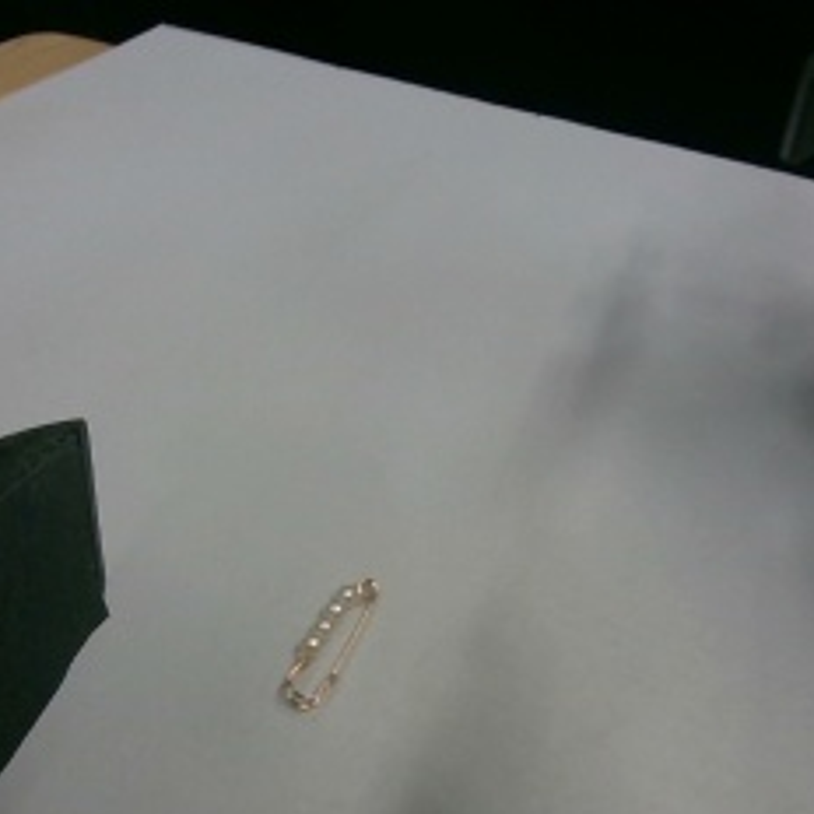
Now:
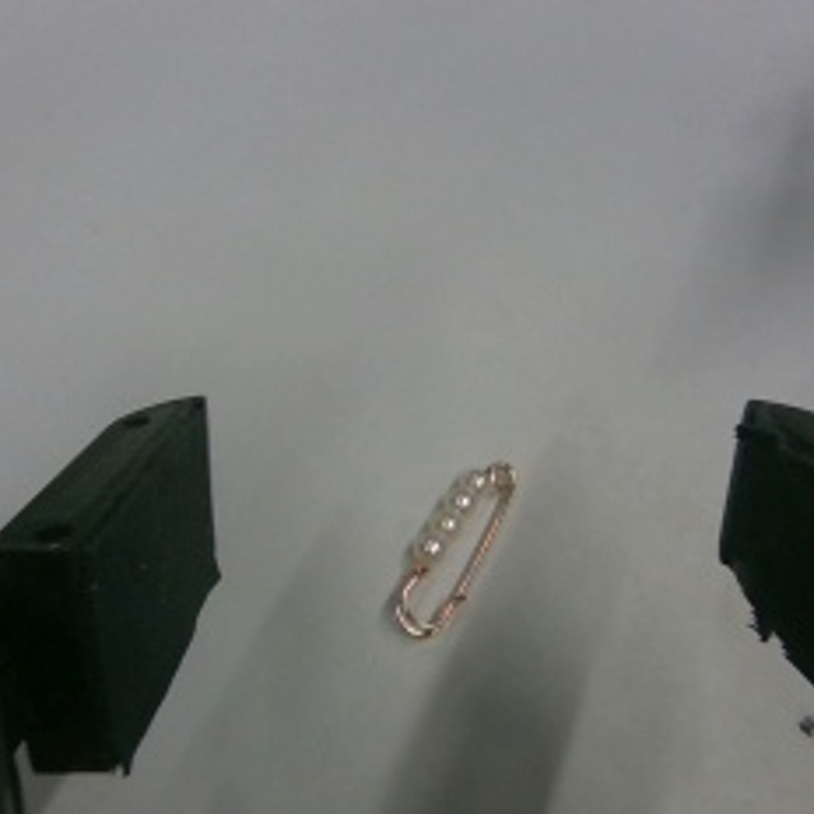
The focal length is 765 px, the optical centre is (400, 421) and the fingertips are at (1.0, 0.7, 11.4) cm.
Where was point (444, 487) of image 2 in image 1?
[323, 602]
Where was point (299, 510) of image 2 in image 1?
[193, 612]
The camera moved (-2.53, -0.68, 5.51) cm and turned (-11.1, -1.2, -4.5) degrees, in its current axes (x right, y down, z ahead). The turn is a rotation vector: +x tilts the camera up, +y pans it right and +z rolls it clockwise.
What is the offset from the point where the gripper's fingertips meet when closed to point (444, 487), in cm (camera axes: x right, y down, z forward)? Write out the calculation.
Same point in image 1: (323, 602)
Lens distortion: small
Corrected for the turn = (323, 602) rotated by (11.1, 1.2, 4.5) degrees = (333, 445)
Shift in x = 333 − 444 = -111 px
Pixels from centre = 333 − 400 = -67 px
Depth = (focal length × move right − pixels from centre × move ahead) ÷ shift = (765 × (-2.53) − (-67) × 5.51) ÷ (-111) = (-1935.45 − (-369.17)) ÷ (-111) = -1566.28 ÷ (-111) = 14.1 cm
Right of the camera = (x − centre x) × depth ÷ focal length = (444 − 400) × 14.1 ÷ 765 = 0.8 cm
Down from the camera = (y − centre y) × depth ÷ focal length = (487 − 421) × 14.1 ÷ 765 = 1.2 cm
From the fingertips = (right, down, depth) − fingertips = (0.8, 1.2, 14.1) − (1.0, 0.7, 11.4) = (-0.2, 0.5, 2.7) cm
Between the fingers? no
